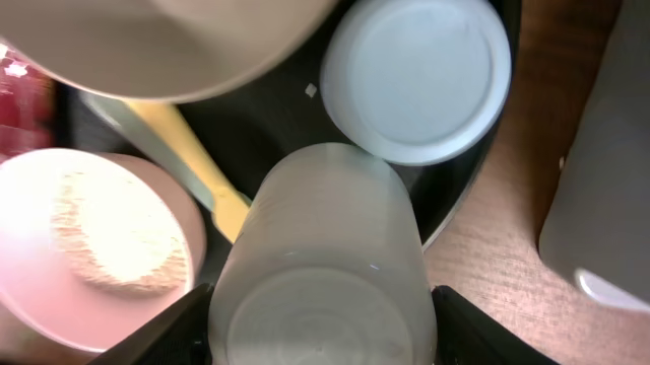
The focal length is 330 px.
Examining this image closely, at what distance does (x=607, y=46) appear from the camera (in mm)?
170

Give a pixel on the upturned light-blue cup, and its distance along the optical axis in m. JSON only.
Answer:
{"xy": [415, 76], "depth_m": 0.103}

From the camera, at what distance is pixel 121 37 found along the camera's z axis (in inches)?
6.89

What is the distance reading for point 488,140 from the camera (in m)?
0.171

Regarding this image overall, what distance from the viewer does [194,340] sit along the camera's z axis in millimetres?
77

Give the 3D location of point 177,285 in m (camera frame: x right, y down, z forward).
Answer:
(-0.095, 0.068, 0.215)

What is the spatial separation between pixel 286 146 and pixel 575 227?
165mm

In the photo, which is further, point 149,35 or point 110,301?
point 110,301

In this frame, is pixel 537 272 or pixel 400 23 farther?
pixel 537 272

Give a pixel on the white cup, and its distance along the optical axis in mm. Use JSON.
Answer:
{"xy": [320, 242], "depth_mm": 74}

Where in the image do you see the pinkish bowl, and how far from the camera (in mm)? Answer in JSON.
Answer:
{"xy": [91, 242], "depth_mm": 209}

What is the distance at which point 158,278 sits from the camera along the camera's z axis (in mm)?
214

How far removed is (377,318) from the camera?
7.4 cm

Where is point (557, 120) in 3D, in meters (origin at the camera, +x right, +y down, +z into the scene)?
(0.132, -0.034, 0.183)

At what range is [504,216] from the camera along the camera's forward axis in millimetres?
200

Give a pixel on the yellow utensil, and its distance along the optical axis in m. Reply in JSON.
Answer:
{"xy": [199, 167], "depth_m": 0.197}

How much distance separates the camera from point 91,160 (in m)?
0.166

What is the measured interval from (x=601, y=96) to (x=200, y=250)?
0.240 m

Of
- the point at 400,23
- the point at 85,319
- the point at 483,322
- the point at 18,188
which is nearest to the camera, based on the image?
the point at 483,322

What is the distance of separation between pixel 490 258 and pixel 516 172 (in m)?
0.056

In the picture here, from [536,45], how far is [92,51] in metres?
0.229
